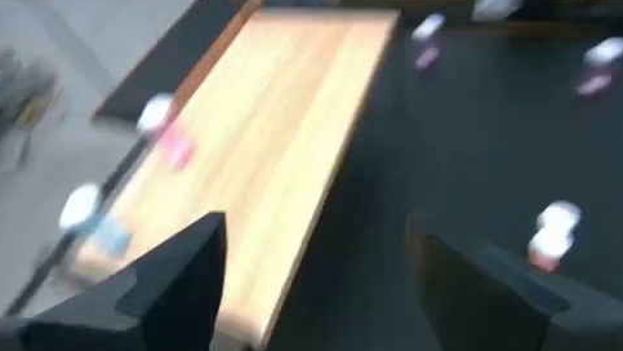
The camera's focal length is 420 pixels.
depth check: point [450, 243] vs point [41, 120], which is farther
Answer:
Point [41, 120] is deeper.
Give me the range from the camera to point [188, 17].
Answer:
Approximately 2.67m.
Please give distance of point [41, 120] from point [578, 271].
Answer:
Around 2.66m.
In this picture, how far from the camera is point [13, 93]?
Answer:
That's 2.49m.
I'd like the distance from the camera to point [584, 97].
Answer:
0.55m, roughly.
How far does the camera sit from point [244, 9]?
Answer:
That's 2.59m.
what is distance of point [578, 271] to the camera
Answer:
Depth: 0.42m.
